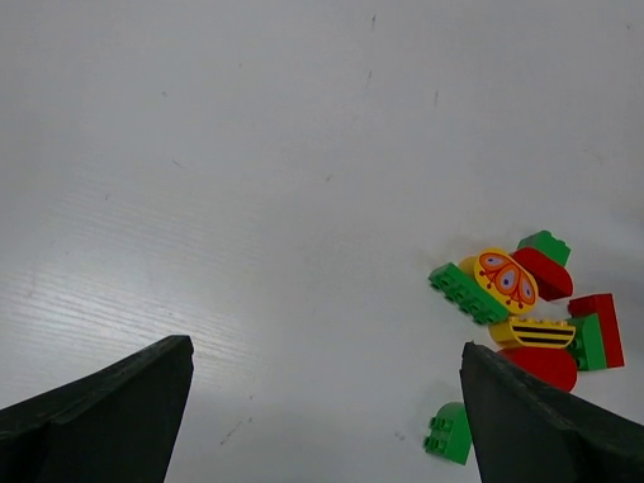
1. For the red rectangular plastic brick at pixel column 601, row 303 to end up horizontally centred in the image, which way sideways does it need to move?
left
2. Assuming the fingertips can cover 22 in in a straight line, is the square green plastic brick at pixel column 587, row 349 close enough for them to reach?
Yep
